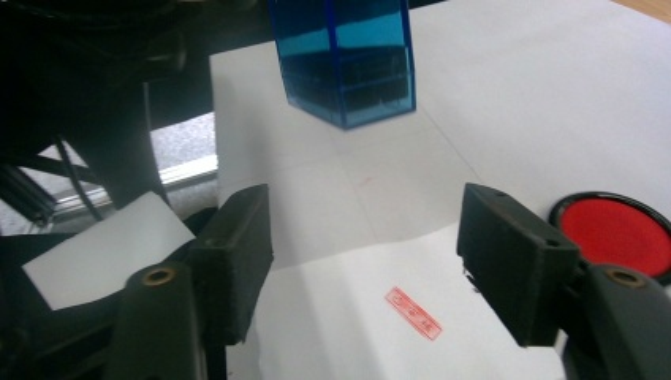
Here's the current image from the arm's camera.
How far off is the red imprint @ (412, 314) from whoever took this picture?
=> Roughly 0.199 meters.
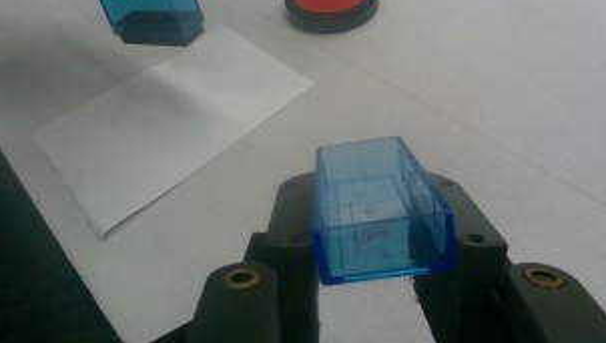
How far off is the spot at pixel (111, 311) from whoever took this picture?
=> Roughly 0.204 meters.
